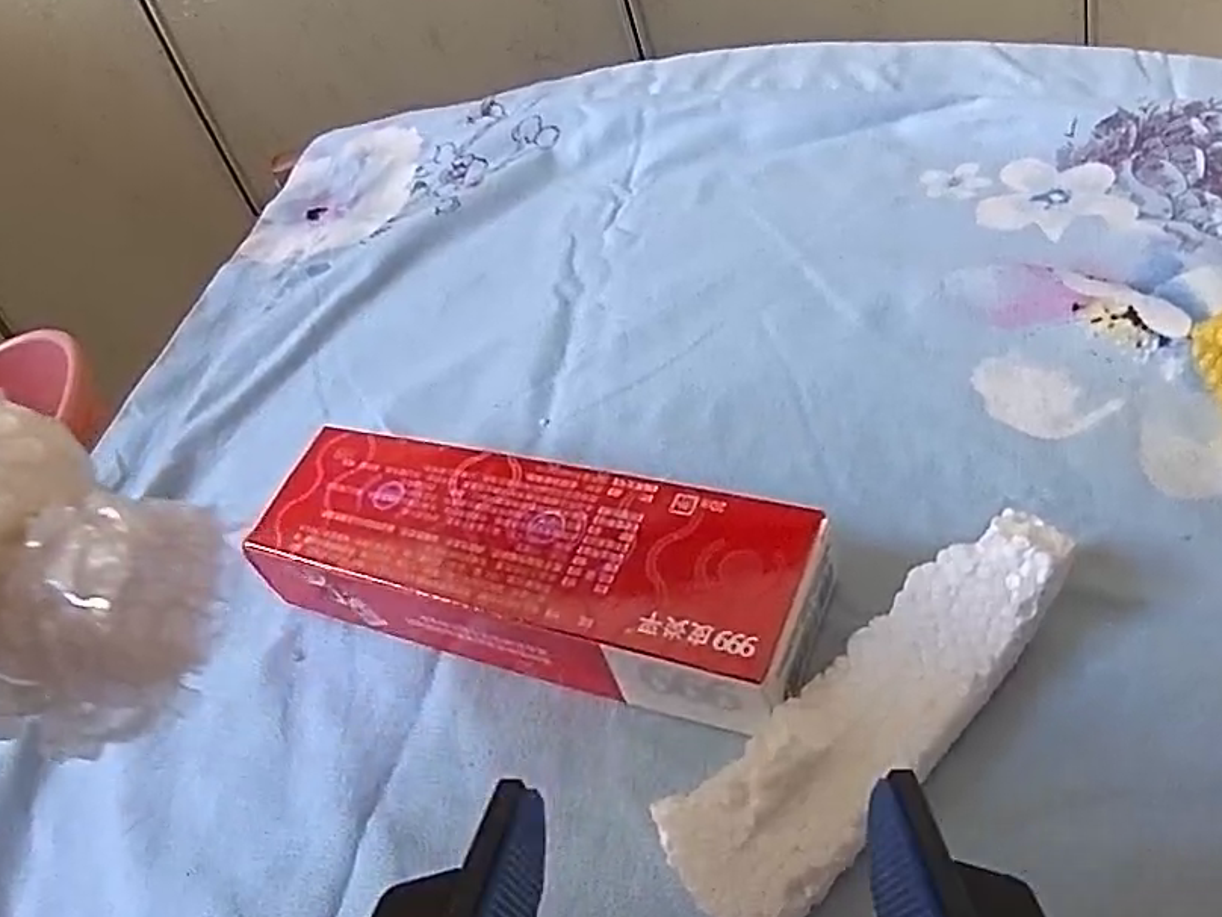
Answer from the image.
<question>Which wording, closer to or farther from, turns 'the wad is ___ the lens than the white foam strip' into a correct statement?</question>
<answer>closer to</answer>
<question>Always grabbing the leftmost remaining item in view, which of the white foam strip or the wad gets picked second?</question>
<answer>the white foam strip</answer>
<question>In the camera image, is it false that the wad isn't on the white foam strip's left?</question>
<answer>yes</answer>
<question>If the image were displayed upside down on a monitor, which of the white foam strip or the wad would a viewer see further up the screen?</question>
<answer>the white foam strip</answer>
<question>A list sorted from nearest to farthest from the camera puts the white foam strip before the wad. Is that order wrong or correct?</question>
<answer>wrong</answer>
<question>If the photo is revealed on screen with a downward wipe, which of the white foam strip or the wad shows up first?</question>
<answer>the wad</answer>
